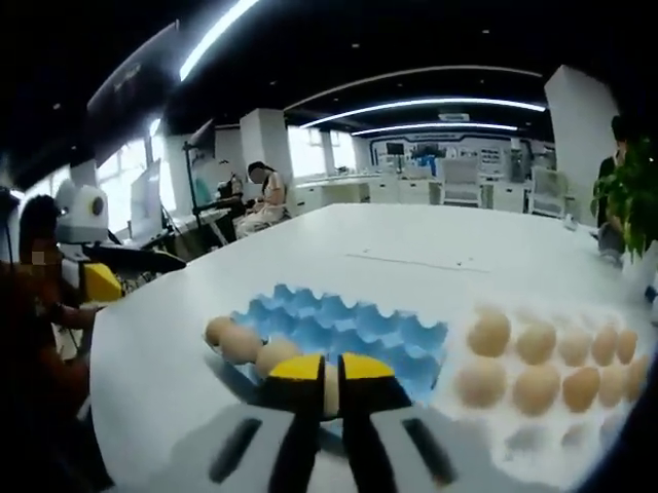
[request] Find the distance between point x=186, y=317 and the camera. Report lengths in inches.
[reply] 11.8 inches.
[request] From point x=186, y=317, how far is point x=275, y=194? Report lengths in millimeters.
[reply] 2023 millimeters.
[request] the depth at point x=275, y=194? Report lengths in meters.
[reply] 2.151 meters.
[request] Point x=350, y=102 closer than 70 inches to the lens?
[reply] No.
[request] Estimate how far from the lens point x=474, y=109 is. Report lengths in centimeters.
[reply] 385.3 centimeters.
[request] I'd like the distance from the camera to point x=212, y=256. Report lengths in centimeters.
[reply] 60.3 centimeters.
